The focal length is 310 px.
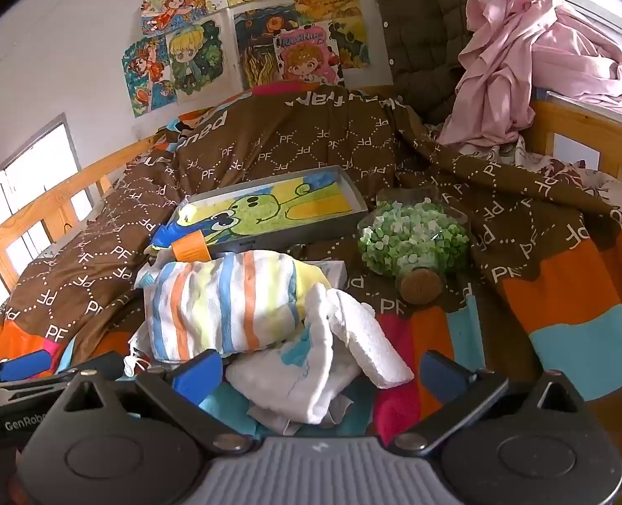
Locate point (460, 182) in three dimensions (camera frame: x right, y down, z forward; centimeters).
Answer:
(24.5, -12.0, 46.0)

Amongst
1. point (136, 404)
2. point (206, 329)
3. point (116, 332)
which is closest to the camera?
point (136, 404)

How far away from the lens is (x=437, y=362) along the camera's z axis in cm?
10.1

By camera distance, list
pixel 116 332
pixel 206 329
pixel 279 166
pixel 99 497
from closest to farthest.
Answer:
pixel 99 497
pixel 206 329
pixel 116 332
pixel 279 166

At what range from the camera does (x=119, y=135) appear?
4.181ft

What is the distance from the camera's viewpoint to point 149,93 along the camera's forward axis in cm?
117.5

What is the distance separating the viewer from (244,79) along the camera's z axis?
1156 mm

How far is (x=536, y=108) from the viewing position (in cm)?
42.3

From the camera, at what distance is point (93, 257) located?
17.38 inches

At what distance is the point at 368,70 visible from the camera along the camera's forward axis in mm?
1114

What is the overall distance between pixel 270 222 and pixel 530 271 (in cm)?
42.7

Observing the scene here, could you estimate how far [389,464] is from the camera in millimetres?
46

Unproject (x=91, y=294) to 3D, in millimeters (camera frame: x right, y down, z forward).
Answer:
(-340, 56, 388)

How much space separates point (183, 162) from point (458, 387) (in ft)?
2.81

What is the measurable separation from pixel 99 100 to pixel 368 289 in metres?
1.65

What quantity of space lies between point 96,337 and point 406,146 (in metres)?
0.73

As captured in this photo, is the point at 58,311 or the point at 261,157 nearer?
the point at 58,311

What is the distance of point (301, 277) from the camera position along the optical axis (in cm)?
32.5

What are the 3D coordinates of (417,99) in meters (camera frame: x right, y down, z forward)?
(0.309, -0.460, 0.800)

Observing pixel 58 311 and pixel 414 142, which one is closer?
pixel 58 311

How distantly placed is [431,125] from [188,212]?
2.277 feet

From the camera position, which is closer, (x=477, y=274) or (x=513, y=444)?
(x=513, y=444)

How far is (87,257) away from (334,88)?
0.80 meters
